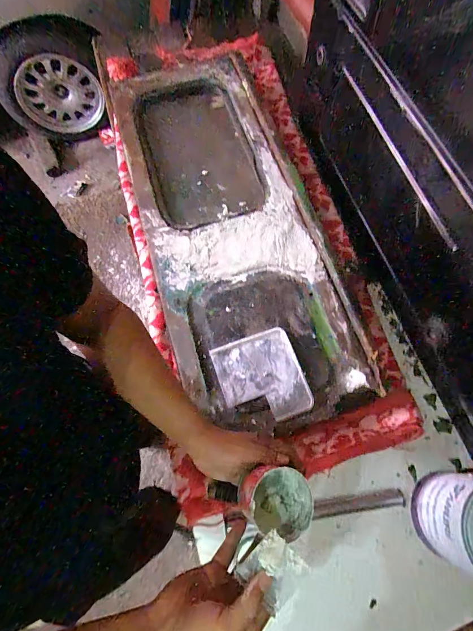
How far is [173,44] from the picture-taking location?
3.126ft

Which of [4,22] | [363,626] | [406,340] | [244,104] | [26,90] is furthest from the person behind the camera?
[26,90]

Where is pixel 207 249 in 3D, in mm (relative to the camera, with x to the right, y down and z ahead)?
(-63, -146, 711)

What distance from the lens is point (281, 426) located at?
0.596 meters

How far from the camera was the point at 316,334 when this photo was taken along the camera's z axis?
0.647 meters

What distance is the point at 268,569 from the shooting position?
12.57 inches

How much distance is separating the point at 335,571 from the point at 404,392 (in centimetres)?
34.8

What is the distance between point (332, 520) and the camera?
59.5cm

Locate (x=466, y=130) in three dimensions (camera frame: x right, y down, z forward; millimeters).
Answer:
(359, -290, 491)

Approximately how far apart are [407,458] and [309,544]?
25.0 cm

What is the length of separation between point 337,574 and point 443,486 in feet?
0.805

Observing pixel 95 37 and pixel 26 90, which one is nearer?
pixel 95 37

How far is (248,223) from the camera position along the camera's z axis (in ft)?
2.381

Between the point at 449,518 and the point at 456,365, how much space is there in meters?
0.289

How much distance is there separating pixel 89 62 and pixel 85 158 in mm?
443

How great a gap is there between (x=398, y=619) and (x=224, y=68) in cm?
125.1

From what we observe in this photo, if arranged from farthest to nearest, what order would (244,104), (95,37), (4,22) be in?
(4,22) > (95,37) > (244,104)

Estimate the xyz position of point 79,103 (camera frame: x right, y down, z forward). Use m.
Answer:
(-0.785, -1.071, 1.632)

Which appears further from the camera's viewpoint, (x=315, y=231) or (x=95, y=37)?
(x=95, y=37)

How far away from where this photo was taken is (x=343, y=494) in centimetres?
62.1

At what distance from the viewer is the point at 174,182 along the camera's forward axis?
801 millimetres

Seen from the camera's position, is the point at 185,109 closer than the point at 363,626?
No

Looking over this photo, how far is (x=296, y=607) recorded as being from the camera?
581 millimetres
